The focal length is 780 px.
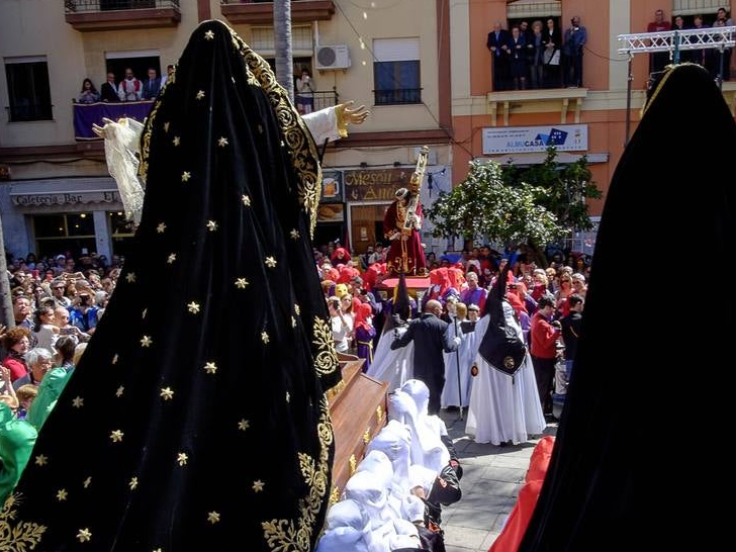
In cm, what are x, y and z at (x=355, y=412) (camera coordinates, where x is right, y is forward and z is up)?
(-6, 383, -68)

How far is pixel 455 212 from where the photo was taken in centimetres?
1859

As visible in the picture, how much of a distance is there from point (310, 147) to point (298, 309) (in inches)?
27.3

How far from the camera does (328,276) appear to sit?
1397cm

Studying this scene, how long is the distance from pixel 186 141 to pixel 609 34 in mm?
21084

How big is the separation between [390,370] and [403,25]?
1554cm

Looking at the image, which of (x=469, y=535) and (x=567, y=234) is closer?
(x=469, y=535)

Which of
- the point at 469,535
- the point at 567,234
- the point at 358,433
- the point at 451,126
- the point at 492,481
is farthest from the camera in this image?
the point at 451,126

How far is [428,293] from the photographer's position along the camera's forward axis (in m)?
12.1

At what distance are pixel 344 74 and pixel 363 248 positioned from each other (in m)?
5.02

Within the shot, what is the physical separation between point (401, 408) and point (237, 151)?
228 cm

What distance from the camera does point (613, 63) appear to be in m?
21.7

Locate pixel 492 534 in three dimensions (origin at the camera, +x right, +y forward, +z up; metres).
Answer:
(1.08, 6.55, -2.23)

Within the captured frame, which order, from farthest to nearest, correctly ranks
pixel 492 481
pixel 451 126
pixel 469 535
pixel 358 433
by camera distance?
pixel 451 126 → pixel 492 481 → pixel 469 535 → pixel 358 433

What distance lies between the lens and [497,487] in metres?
7.79

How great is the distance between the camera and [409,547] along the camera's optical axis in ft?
11.7

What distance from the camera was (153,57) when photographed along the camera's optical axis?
940 inches

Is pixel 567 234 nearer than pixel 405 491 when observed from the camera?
No

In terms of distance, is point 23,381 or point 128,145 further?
point 23,381

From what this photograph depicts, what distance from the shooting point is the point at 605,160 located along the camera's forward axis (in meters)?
21.9

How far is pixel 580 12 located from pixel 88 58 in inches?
557

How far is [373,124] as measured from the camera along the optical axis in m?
23.1

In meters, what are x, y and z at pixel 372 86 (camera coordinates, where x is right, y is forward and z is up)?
(0.16, 23.17, 5.41)
